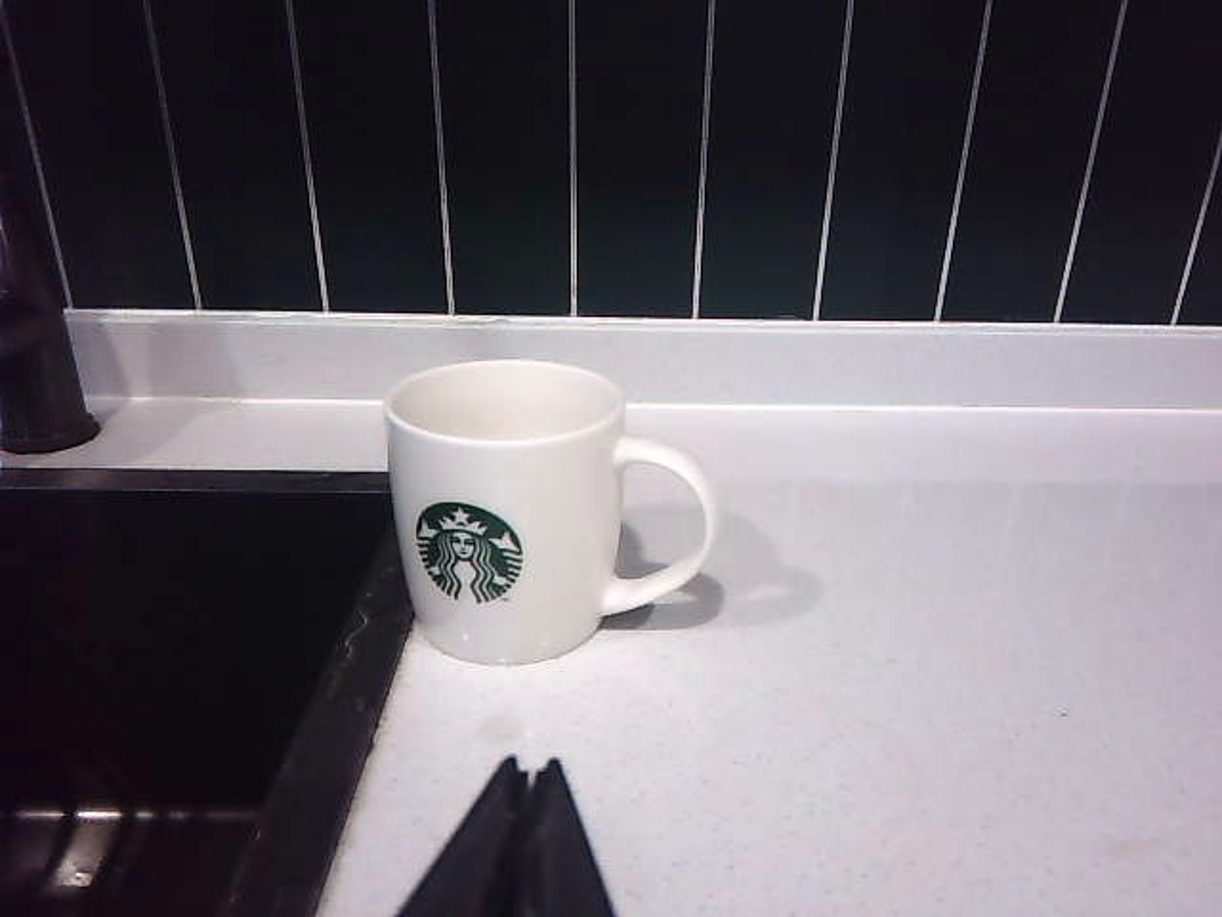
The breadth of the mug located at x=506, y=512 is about 11.0 centimeters.
